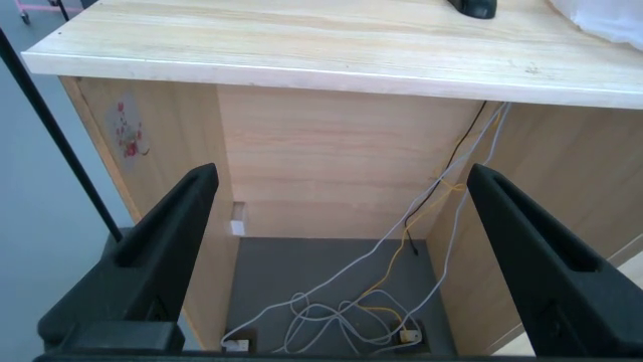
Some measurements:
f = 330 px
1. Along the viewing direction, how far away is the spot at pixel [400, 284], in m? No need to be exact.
1.22m, roughly.
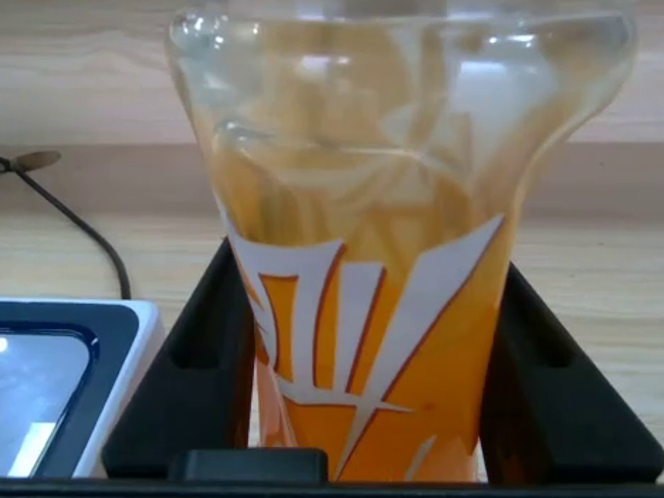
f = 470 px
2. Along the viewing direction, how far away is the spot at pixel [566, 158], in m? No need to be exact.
0.37m, roughly.
